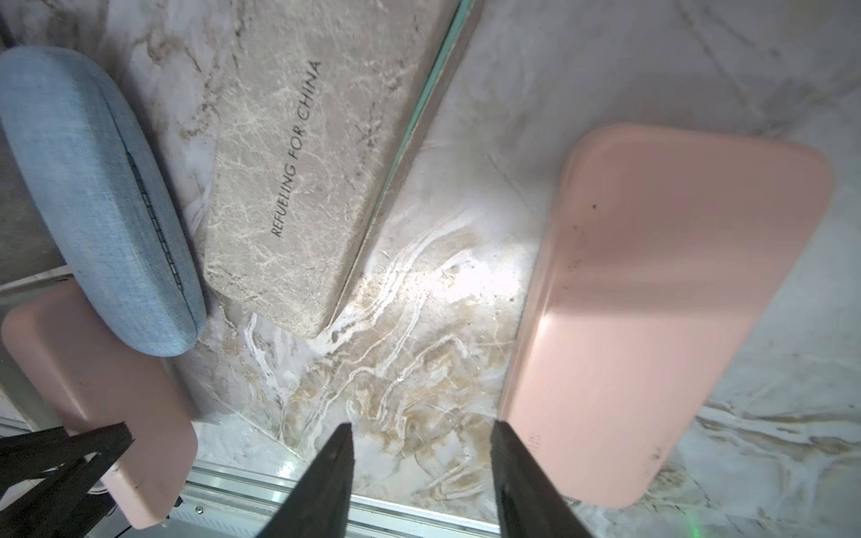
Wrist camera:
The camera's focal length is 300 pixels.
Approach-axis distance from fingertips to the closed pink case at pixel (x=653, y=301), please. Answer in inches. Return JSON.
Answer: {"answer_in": 1.1}
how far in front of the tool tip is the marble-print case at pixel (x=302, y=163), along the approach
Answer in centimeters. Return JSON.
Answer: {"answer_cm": 5.5}
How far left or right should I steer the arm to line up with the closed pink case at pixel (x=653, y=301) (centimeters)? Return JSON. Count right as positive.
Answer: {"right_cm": 7.9}
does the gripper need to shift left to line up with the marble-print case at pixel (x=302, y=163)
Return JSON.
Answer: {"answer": true}
